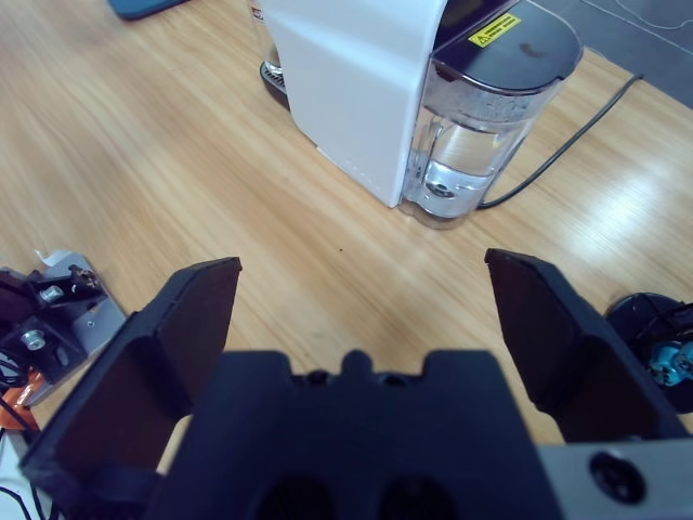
As far as I can tell, point <614, 169> is 37.8 centimeters from the camera.
The direct distance between point <606, 170> and point <105, 62> works out to 69.1 centimeters.
The camera is separated from point <606, 170> by 37.7 centimeters.
